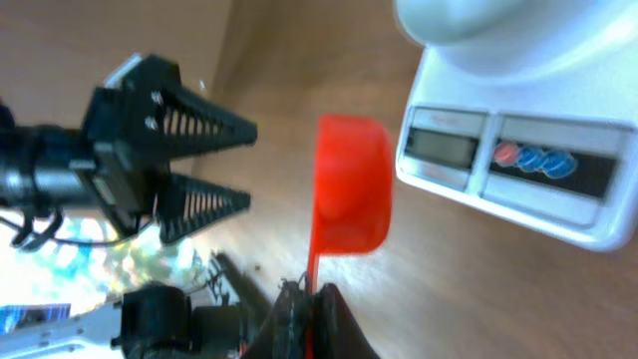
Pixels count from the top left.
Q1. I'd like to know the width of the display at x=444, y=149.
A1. 22 mm

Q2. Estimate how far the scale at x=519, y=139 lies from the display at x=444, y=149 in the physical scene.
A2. 53 mm

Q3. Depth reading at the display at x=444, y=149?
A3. 241 mm

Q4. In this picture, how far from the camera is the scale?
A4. 196 mm

